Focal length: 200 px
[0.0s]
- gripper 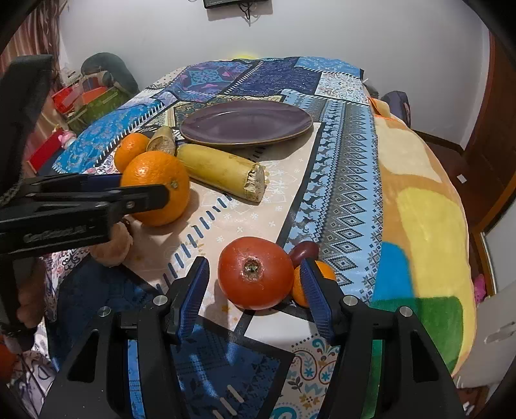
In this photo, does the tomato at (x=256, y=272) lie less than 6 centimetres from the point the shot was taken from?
no
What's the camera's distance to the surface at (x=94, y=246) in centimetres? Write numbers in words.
thirteen centimetres
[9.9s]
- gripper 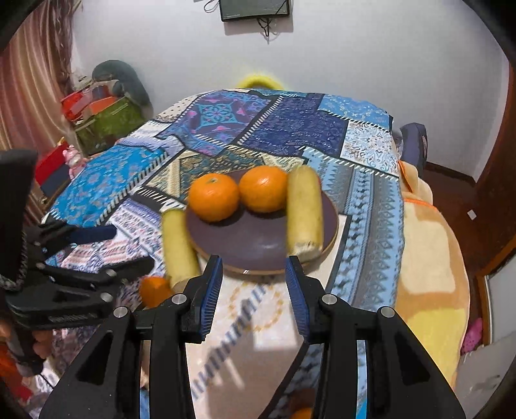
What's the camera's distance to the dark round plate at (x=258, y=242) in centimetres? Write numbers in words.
twenty-three centimetres
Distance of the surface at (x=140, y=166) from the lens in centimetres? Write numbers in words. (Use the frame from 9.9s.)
thirty-two centimetres
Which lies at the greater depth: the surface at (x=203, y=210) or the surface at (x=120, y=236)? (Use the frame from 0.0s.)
the surface at (x=203, y=210)
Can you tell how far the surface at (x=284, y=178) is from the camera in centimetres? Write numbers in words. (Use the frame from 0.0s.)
twenty-one centimetres
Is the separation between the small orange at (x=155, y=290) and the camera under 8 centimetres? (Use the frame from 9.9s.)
no
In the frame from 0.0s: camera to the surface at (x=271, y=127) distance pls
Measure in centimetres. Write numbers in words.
twenty-seven centimetres
